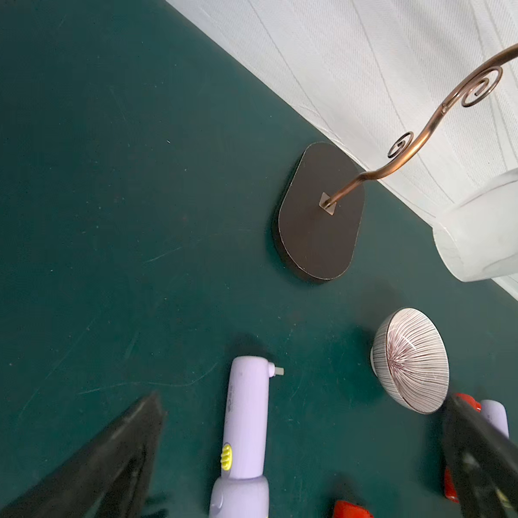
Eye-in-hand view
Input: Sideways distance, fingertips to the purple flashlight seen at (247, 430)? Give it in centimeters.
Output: left: 4.6 cm
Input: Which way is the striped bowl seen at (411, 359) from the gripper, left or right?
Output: right
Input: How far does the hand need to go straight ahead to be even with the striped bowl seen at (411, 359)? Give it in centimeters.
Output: about 22.4 cm
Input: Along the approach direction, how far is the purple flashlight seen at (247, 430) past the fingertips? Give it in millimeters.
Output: about 89 mm
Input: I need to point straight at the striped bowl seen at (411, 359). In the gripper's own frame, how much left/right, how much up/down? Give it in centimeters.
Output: right: 14.7 cm and down: 21.1 cm
